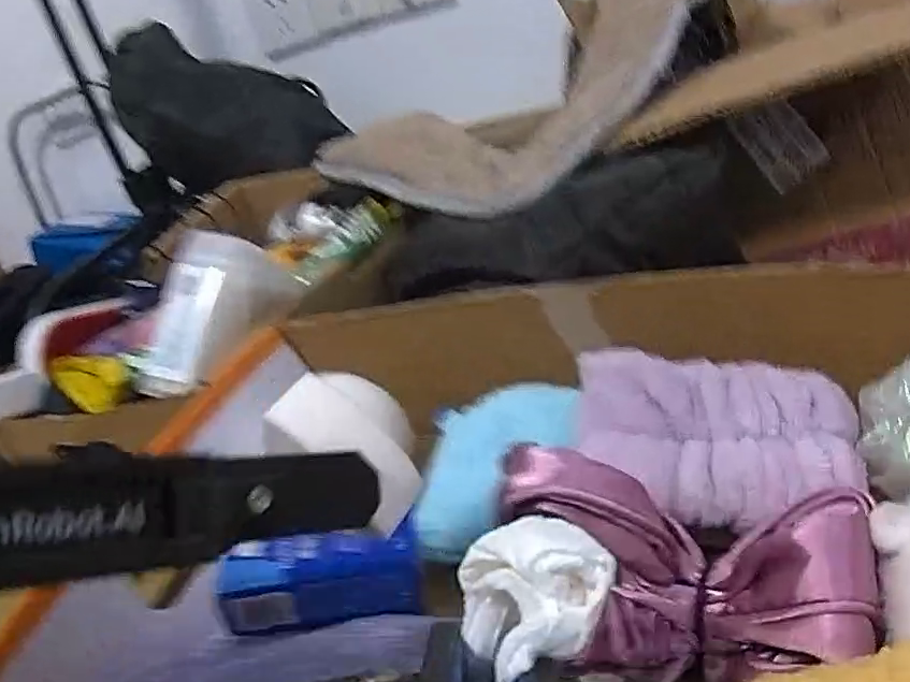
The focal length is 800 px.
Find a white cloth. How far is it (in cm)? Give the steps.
Location: (537, 578)
Edges: (462, 634), (606, 550)
Span in pixels = sqrt((606 - 462)**2 + (634 - 550)**2) = 167 px
True span ~ 2.7 cm
Depth = focal length * true span / span in pixels = 800 * 2.7 / 167 = 12.9 cm
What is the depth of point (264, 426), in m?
0.33
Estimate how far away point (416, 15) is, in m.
0.78
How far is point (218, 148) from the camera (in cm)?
68.5
